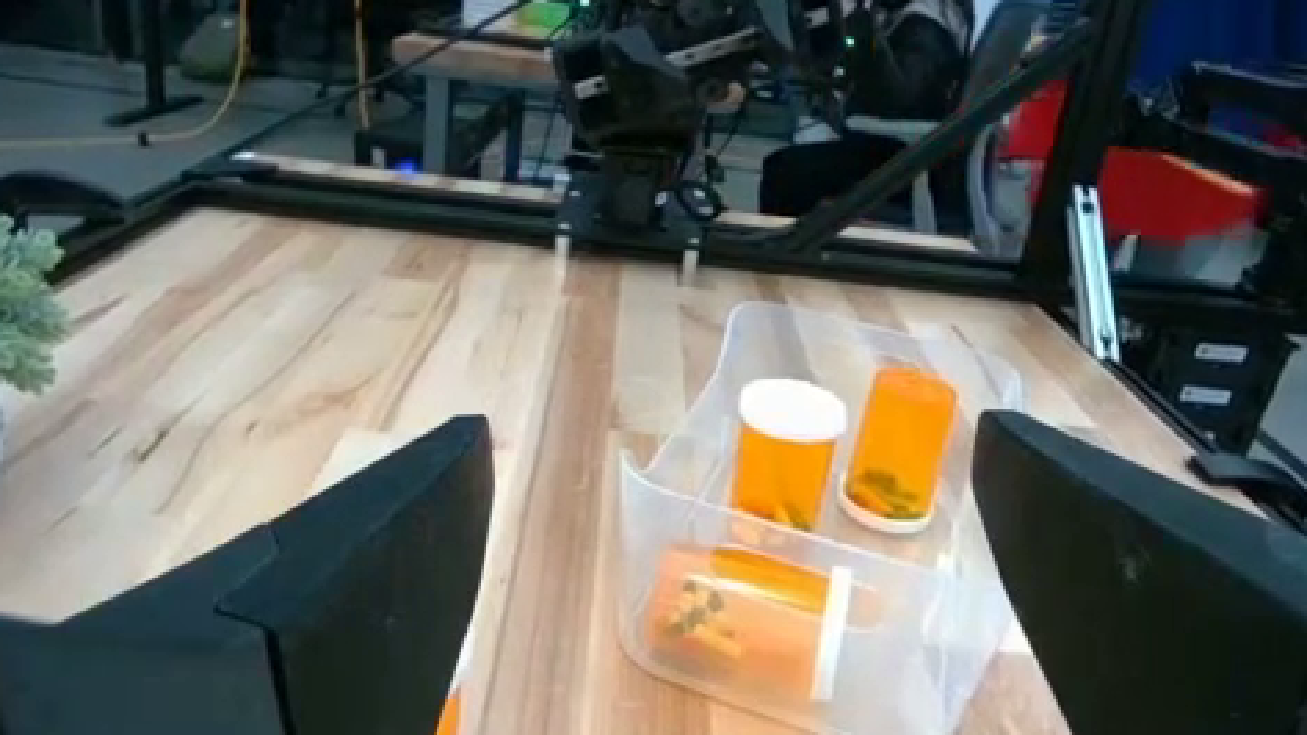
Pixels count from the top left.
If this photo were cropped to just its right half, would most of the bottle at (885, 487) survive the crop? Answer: yes
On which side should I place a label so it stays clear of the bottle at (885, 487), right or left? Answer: left
